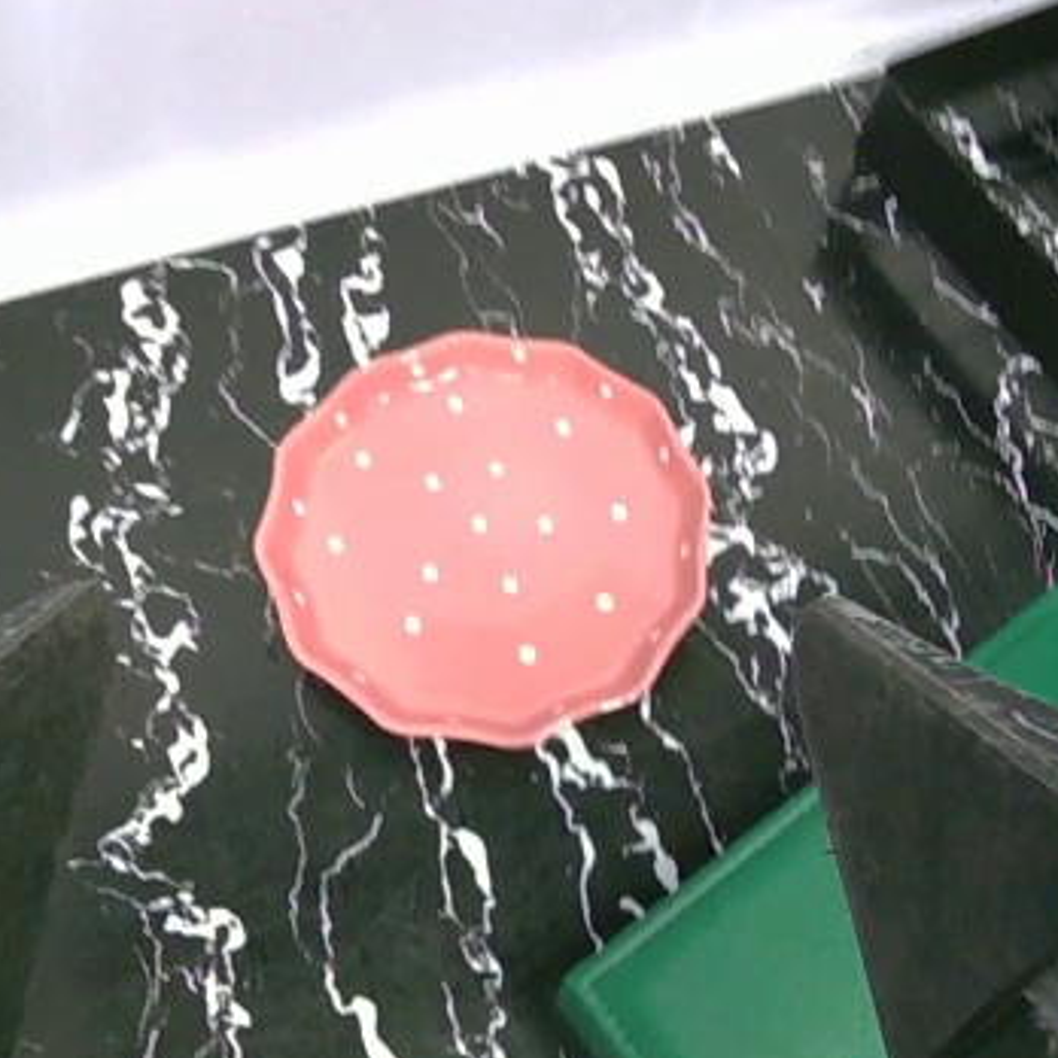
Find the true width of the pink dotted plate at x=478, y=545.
19.3 cm.
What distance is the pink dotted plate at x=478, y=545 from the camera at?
52.6 cm.
